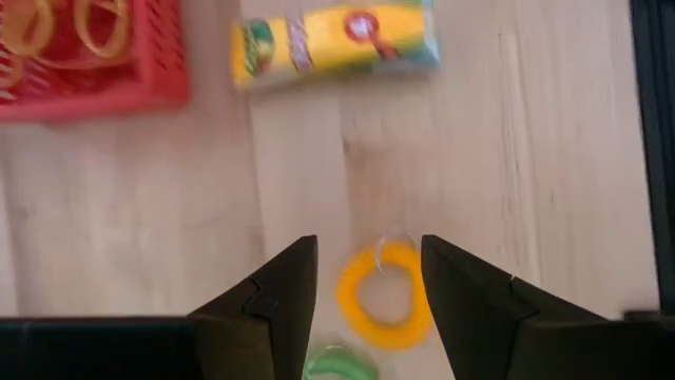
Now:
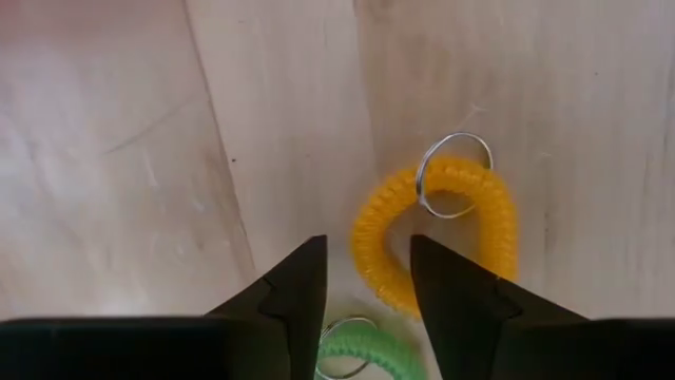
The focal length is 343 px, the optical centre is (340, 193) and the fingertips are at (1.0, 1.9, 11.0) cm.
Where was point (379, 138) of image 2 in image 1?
[355, 231]
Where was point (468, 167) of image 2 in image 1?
[404, 249]
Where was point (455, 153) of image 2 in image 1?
[397, 240]
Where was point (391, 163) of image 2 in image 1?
[362, 245]
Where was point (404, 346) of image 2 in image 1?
[368, 370]
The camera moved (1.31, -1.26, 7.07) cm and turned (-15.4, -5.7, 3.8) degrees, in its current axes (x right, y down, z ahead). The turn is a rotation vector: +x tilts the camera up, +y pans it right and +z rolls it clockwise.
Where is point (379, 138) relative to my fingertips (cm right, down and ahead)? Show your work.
Match in image 1: (355, 231)
Lens distortion: small
With the camera's turn undone = (355, 231) rotated by (15.4, 5.7, -3.8) degrees = (389, 136)
Disparity in x = 389 − 379 = 10 px
Pixels from centre = 389 − 340 = 49 px
Depth = (focal length × move right − pixels from centre × move ahead) / disparity = (343 × 1.31 − 49 × 7.07) / 10 = (449.33 − 346.43) / 10 = 102.9 / 10 = 10.3 cm
Right of the camera = (x − centre x) × depth / focal length = (379 − 340) × 10.3 / 343 = 1.2 cm
Down from the camera = (y − centre y) × depth / focal length = (138 − 193) × 10.3 / 343 = -1.7 cm
From the fingertips = (right, down, depth) − fingertips = (1.2, -1.7, 10.3) − (1.0, 1.9, 11.0) = (0.2, -3.6, -0.7) cm
Is that point where the fingertips would close? no
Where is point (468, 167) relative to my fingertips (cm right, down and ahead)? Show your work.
Match in image 1: (404, 249)
Lens distortion: small
With the camera's turn undone = (404, 249) rotated by (15.4, 5.7, -3.8) degrees = (440, 151)
Disparity in x = 440 − 468 = -28 px
Pixels from centre = 440 − 340 = 100 px
Depth = (focal length × move right − pixels from centre × move ahead) / disparity = (343 × 1.31 − 100 × 7.07) / (-28) = (449.33 − 707) / (-28) = -257.67 / (-28) = 9.2 cm
Right of the camera = (x − centre x) × depth / focal length = (468 − 340) × 9.2 / 343 = 3.4 cm
Down from the camera = (y − centre y) × depth / focal length = (167 − 193) × 9.2 / 343 = -0.7 cm
From the fingertips = (right, down, depth) − fingertips = (3.4, -0.7, 9.2) − (1.0, 1.9, 11.0) = (2.4, -2.6, -1.8) cm
Is that point where the fingertips would close? no
